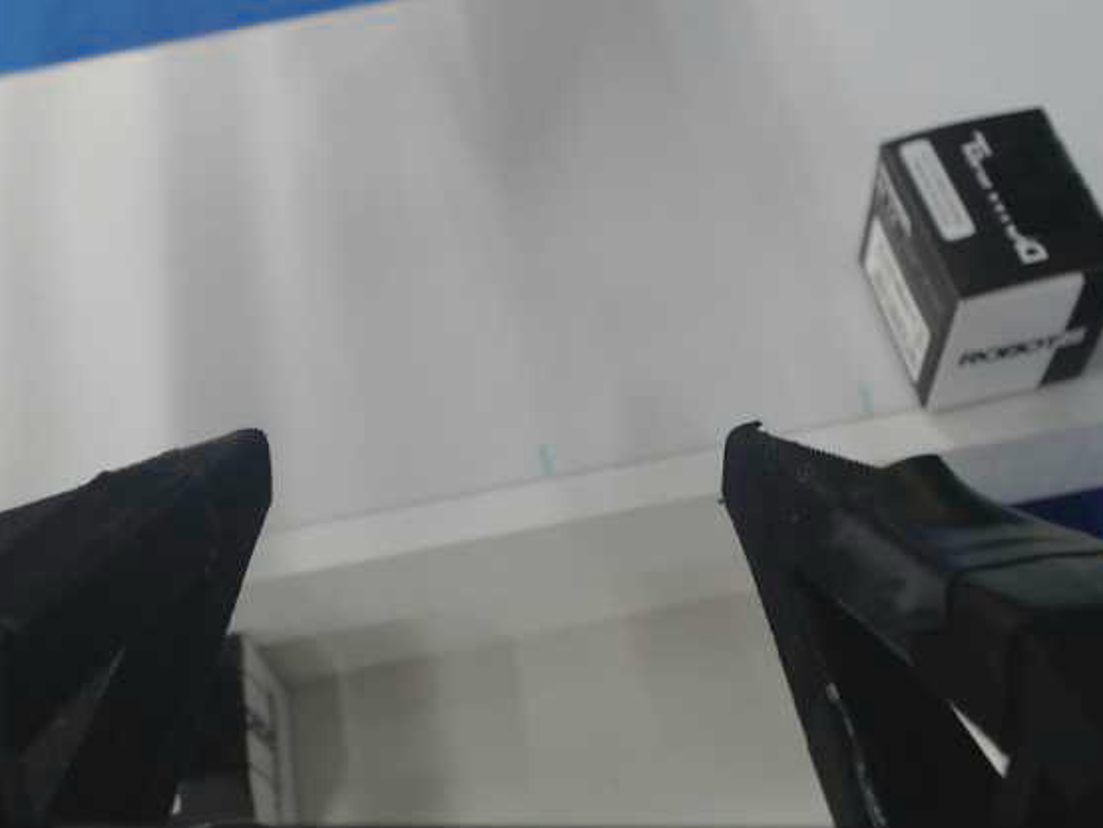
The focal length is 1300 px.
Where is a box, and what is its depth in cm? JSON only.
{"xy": [994, 257], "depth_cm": 33.3}
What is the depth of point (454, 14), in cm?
49.0
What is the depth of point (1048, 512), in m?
0.416
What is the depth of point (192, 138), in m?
0.470
